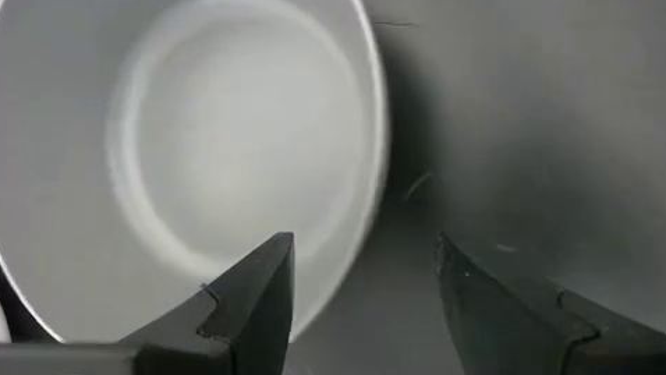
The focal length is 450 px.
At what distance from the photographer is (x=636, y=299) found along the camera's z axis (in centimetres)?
15.1

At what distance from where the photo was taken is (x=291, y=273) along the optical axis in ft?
0.313

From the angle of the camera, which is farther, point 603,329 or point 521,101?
point 521,101

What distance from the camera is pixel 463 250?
9.3 centimetres

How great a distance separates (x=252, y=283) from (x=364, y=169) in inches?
3.81

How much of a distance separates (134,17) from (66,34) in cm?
2.6

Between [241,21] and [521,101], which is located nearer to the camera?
[521,101]

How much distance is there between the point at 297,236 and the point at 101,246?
0.086 metres

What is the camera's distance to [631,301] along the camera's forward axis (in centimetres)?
15.2

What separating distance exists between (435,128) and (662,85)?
2.84 inches

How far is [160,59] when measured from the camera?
19.6cm

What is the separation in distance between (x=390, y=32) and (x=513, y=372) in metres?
0.133

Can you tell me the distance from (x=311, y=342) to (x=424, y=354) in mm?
47

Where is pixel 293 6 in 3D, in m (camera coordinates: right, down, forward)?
(-0.015, -0.070, 0.172)

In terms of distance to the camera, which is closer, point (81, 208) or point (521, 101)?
point (521, 101)

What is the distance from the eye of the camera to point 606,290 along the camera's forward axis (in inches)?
6.07

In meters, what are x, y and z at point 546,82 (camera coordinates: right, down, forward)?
(0.073, -0.036, 0.155)

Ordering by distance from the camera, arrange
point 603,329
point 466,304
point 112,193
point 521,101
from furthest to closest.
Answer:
1. point 112,193
2. point 521,101
3. point 466,304
4. point 603,329

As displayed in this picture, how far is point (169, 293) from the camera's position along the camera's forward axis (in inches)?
7.60

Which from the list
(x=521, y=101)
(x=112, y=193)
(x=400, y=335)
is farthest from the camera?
(x=112, y=193)

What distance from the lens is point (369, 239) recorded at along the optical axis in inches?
7.10

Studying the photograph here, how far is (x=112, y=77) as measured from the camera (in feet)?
0.626

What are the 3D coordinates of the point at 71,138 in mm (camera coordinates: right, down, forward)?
(-111, -21, 188)
